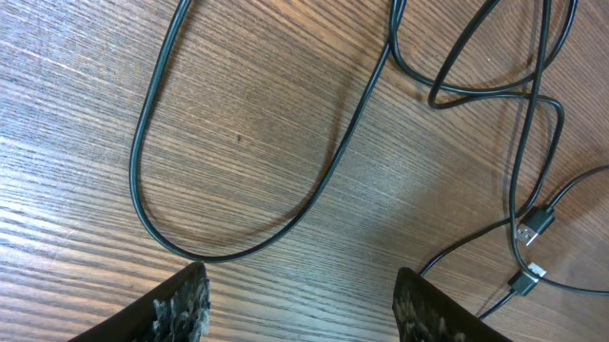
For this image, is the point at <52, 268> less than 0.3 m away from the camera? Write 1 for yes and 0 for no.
1
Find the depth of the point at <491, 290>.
approx. 0.262 m
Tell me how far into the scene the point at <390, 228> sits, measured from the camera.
approx. 0.199 m
